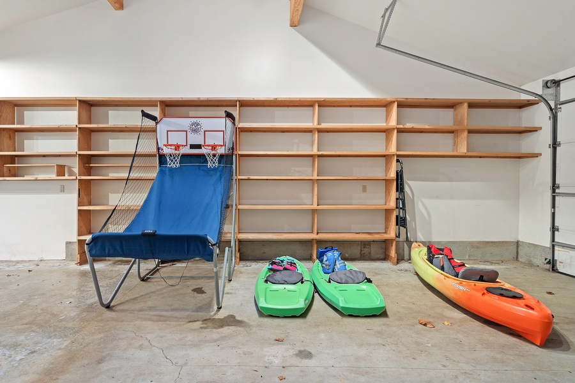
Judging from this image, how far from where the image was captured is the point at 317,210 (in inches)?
163

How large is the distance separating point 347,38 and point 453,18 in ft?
4.57

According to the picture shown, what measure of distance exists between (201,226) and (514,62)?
15.6ft

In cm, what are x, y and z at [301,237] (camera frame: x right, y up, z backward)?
(20, -67, -387)

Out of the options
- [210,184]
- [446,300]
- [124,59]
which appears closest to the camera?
[446,300]

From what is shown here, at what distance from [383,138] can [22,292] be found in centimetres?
498

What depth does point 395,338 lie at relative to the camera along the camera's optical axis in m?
2.09

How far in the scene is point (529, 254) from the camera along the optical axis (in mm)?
4004

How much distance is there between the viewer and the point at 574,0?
9.12 feet

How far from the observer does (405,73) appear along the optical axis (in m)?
4.14

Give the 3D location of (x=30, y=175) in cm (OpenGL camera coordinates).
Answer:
(-392, 25, -411)

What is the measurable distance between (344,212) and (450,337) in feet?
7.55

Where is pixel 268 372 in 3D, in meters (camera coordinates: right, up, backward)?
(-0.12, -1.15, -1.71)

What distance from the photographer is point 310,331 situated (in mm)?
2182

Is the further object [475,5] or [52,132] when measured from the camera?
[52,132]

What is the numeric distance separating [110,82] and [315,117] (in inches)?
124

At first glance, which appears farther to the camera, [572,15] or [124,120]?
[124,120]

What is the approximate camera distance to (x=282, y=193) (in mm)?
4234

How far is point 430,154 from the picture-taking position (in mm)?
3980

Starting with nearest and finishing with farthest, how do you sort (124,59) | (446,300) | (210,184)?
(446,300), (210,184), (124,59)

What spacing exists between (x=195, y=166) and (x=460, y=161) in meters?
3.99

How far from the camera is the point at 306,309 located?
8.33 ft
